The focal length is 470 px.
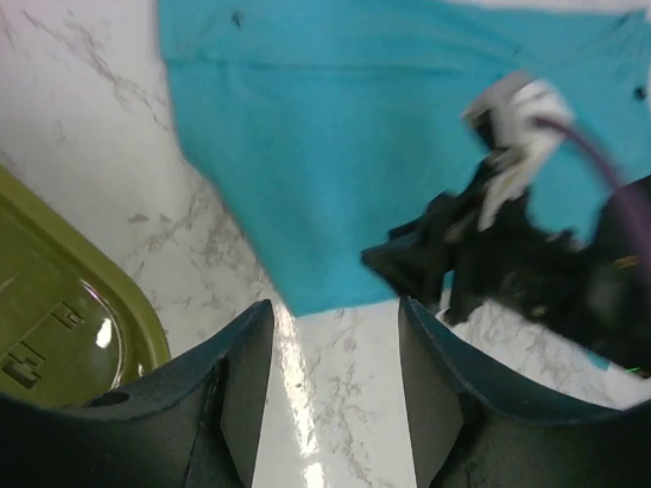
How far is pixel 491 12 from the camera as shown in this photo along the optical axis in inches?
20.91

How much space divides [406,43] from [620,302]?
0.36 metres

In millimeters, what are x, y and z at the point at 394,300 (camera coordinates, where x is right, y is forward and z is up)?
(68, 453, -56)

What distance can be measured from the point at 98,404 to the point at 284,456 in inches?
14.41

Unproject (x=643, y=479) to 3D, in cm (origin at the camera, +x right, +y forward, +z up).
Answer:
(2.5, 3.5, -1.8)

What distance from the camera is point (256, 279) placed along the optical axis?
15.99 inches

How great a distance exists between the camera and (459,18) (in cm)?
50.9

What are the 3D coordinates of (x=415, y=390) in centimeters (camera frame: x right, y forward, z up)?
(2.3, 11.8, -3.7)

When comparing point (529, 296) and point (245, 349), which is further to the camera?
point (529, 296)

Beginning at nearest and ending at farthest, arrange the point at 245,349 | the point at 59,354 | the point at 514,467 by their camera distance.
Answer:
the point at 514,467
the point at 245,349
the point at 59,354

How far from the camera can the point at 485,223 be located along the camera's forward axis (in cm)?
27.2

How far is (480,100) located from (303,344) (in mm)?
256

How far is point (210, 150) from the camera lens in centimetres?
40.1

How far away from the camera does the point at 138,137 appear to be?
1.253 feet

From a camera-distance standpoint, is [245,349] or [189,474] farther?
[245,349]

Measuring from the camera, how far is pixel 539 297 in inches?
10.61

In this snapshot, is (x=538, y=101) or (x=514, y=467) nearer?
(x=514, y=467)

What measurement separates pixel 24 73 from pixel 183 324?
22.6cm

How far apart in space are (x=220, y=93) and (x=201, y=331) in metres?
0.20

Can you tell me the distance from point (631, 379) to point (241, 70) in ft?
1.90

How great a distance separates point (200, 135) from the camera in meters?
0.40

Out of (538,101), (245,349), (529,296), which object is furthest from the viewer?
(529,296)

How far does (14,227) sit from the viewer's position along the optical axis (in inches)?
12.68
